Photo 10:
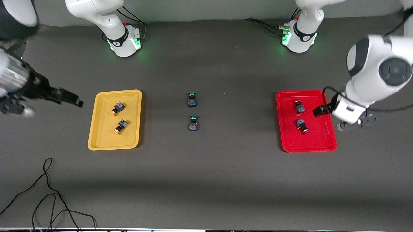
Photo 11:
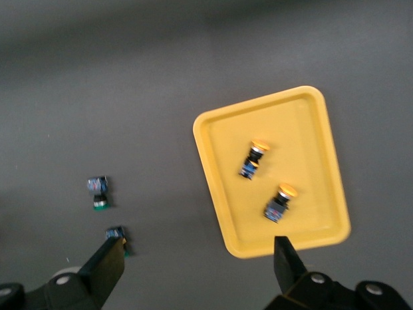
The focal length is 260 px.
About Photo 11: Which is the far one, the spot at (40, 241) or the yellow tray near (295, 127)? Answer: The spot at (40, 241)
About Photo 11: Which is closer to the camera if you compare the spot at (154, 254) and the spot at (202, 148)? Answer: The spot at (202, 148)
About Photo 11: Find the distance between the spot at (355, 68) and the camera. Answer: 48.9 centimeters
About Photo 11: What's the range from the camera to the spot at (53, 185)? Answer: 66.8 centimeters
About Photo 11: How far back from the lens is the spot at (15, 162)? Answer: 67.6 centimeters
